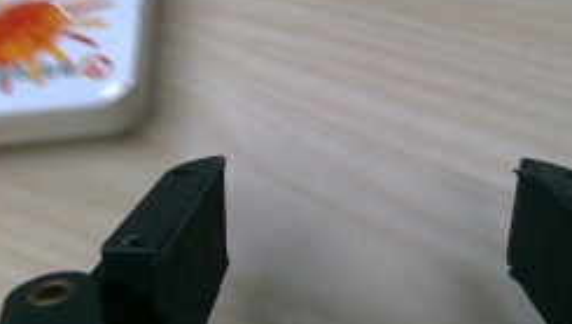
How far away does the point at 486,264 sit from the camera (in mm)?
113

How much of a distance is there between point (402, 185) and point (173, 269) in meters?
0.07

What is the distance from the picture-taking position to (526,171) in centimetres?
8.7

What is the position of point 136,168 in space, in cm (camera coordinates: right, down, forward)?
(-3.8, 0.2, 13.4)

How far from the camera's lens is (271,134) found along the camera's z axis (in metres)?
0.14

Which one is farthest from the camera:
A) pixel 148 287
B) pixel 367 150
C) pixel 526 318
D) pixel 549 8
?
pixel 549 8

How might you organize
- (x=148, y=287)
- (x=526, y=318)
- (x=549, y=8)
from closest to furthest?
(x=148, y=287)
(x=526, y=318)
(x=549, y=8)

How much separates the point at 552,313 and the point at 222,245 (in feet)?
0.21

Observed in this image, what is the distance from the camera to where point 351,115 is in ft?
0.45

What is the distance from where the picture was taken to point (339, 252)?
0.12 metres

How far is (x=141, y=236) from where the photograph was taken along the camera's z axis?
6.9 centimetres

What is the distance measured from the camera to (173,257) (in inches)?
2.76

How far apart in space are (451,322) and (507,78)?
7.2 centimetres

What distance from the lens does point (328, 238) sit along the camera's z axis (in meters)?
0.12

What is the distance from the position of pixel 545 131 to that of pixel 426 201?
39 mm

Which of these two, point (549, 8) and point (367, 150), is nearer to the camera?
point (367, 150)

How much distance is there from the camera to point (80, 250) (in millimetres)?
123

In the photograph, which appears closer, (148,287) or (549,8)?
(148,287)

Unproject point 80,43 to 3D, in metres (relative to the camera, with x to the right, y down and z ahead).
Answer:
(-0.049, -0.029, 0.126)

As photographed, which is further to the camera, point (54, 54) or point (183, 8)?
point (183, 8)

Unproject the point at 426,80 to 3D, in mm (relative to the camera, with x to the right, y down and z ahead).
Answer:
(40, -23, 141)

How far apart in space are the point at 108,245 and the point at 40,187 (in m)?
0.08

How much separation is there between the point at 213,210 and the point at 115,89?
0.05 metres
